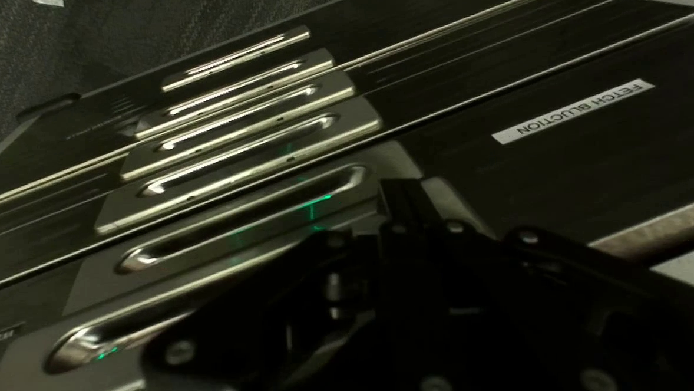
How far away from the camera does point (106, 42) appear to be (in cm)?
80.4

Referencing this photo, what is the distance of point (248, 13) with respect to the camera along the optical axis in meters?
0.820

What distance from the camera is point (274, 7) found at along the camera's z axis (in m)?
0.823

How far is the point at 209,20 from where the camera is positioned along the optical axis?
813 mm

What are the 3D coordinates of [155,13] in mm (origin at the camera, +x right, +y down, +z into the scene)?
(-354, -335, 795)

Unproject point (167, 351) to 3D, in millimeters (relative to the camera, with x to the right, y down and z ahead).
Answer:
(-35, 30, 83)

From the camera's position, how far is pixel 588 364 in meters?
0.072

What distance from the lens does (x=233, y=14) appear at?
816 millimetres

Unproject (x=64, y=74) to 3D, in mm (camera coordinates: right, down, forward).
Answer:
(-538, -230, 818)

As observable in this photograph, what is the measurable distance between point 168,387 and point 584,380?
7.0 centimetres

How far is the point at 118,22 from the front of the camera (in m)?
0.792

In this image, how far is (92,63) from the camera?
2.678 feet

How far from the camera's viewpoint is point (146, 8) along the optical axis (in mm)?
789
